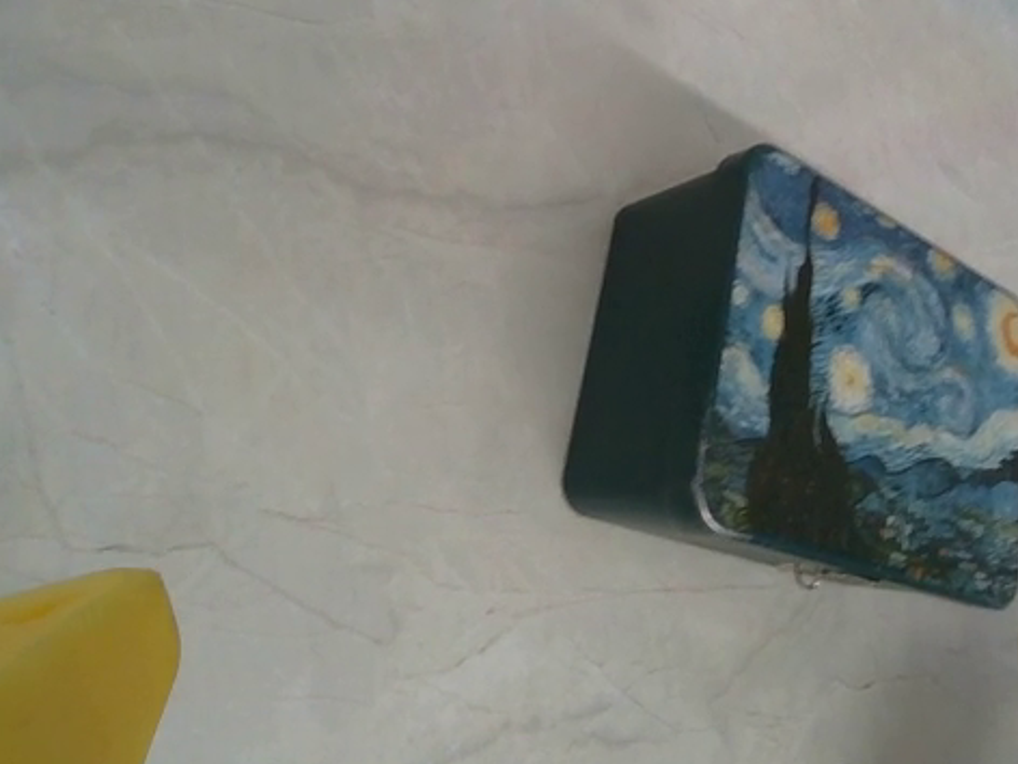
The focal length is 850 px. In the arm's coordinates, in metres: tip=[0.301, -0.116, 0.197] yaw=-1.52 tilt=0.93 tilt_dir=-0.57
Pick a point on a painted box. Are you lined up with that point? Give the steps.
Painted box: pixel (803, 389)
Going straight down, the gripper lands at: (195, 558)
Offset right in the image ≈ 0.159 m
Offset up in the image ≈ 0.049 m
Image right, in the arm's axes = (cos(yaw), sin(yaw)) = (cos(-1.52), sin(-1.52)) = (0.051, -0.999)
Image up, in the arm's axes = (-sin(yaw), cos(yaw)) = (0.999, 0.051)
Move = offset right × image right + offset up × image up = 0.159 × (0.051, -0.999) + 0.049 × (0.999, 0.051) = (0.057, -0.156) m
Target = tip + move = (0.301, -0.116) + (0.057, -0.156) = (0.358, -0.272) m
Distance to move = √(0.057² + (-0.156)²) = 0.166 m
Lined up (within 0.02 m)? 0.166 ≥ 0.02, so no
